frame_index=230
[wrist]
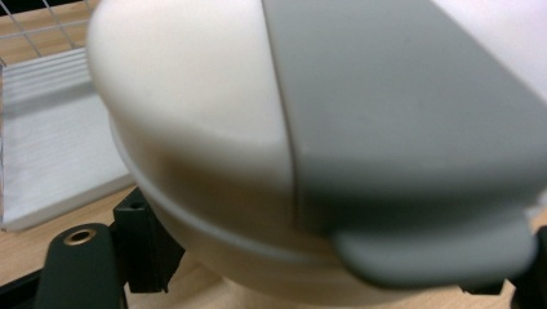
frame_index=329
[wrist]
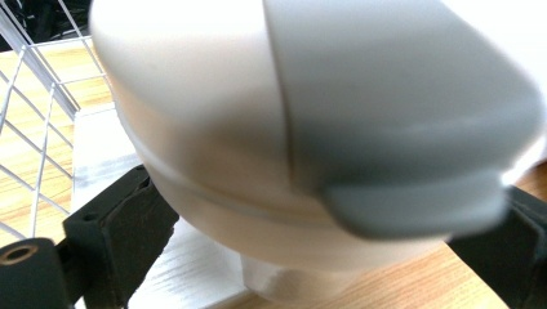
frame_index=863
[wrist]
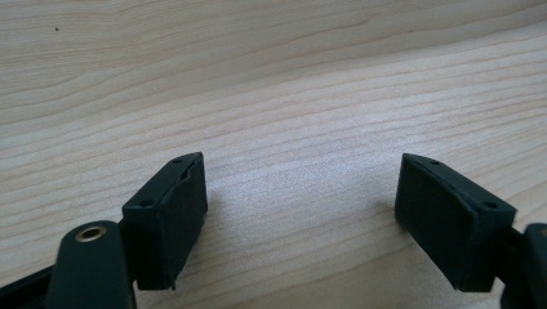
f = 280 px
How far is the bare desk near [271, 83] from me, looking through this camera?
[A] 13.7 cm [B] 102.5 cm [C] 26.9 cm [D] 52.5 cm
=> [A]
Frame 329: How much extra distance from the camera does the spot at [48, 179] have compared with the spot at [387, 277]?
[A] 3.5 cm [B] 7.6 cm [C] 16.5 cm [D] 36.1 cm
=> [A]
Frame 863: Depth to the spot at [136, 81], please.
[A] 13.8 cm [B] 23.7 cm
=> [A]
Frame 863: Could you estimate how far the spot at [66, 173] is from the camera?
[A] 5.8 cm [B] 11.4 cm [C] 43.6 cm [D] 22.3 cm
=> [B]
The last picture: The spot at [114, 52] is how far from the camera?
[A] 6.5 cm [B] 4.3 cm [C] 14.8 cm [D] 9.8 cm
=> [C]
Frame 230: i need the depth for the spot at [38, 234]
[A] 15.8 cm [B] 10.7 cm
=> [A]
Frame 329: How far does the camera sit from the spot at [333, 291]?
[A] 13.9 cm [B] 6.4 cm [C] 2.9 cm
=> [A]
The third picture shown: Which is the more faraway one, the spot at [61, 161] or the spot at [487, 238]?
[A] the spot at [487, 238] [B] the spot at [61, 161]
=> [B]
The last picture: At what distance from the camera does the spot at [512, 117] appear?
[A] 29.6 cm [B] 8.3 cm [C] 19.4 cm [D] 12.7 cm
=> [D]
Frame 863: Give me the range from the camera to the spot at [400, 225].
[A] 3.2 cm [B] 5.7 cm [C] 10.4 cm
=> [C]
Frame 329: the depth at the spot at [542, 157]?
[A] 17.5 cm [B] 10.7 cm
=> [A]
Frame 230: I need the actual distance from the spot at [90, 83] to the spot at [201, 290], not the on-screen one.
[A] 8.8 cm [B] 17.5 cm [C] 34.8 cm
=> [B]
